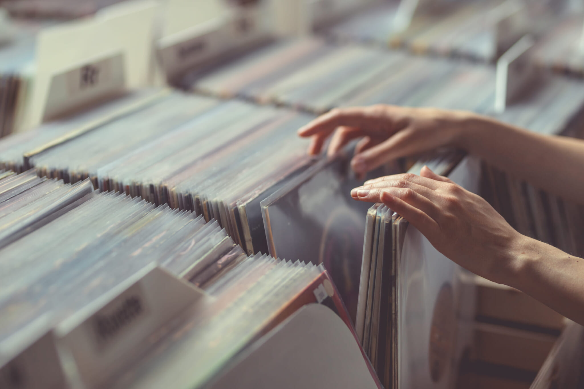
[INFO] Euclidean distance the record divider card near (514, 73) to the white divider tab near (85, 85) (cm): 49.6
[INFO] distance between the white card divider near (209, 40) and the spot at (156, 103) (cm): 16.5
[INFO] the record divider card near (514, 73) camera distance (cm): 90.8
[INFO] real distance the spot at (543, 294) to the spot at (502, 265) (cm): 4.2
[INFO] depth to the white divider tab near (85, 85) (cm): 89.4
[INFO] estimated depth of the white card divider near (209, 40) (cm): 102.2
